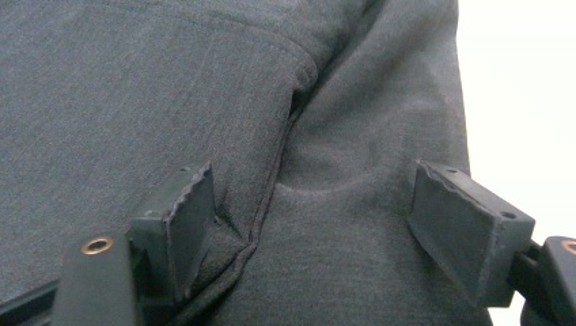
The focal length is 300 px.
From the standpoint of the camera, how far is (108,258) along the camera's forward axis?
5.7 centimetres

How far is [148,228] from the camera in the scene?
6.2 centimetres

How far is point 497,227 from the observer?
62mm

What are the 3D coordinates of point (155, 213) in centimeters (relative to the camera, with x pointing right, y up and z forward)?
(-2.9, -1.1, 6.4)

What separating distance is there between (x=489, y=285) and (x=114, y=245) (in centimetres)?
8.1

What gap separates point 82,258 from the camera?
0.186 ft

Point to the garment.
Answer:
[136,102]

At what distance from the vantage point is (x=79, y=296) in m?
0.049

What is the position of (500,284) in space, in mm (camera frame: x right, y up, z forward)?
(47, -27, 65)

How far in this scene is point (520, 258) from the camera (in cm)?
6.1

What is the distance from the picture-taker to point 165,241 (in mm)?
63

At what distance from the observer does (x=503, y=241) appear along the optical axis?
62 mm
